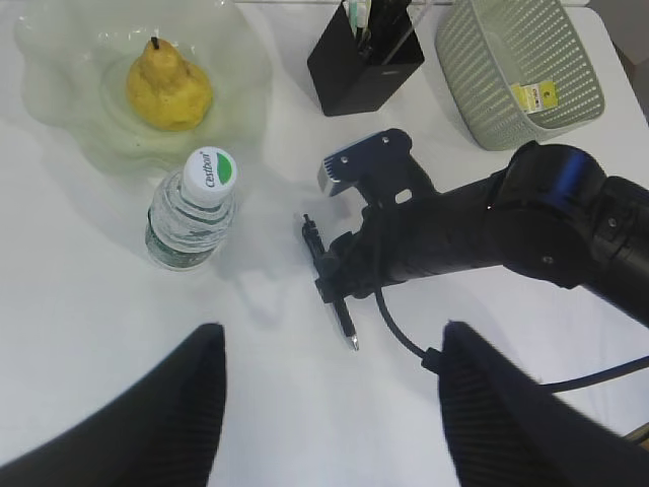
Comparing how far pixel (629,50) and pixel (83,126) are from the camera, the nearer is pixel (83,126).
The vector from pixel (87,360) to pixel (171,364) has a length of 36.6 cm.
The camera sees pixel (87,360) at a depth of 41.1 cm.
Between pixel (171,364) and pixel (195,58), the one more in the foreground is pixel (171,364).
Pixel (232,399) sits 44.5 cm from the camera.
